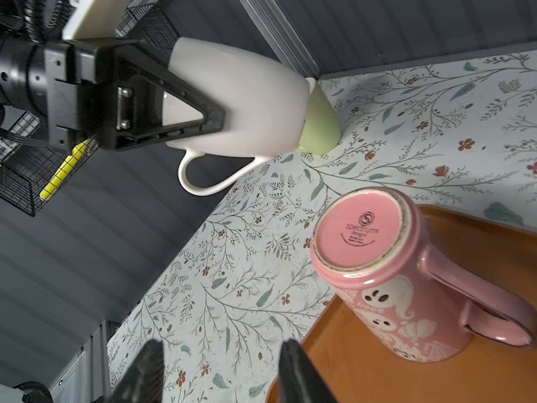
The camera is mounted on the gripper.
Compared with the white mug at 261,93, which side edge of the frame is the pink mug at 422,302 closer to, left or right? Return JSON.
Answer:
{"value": "right"}
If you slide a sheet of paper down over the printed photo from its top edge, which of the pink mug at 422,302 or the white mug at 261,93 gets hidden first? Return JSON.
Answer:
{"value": "the white mug"}
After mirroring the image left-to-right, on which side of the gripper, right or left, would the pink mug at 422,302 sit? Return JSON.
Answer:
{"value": "left"}
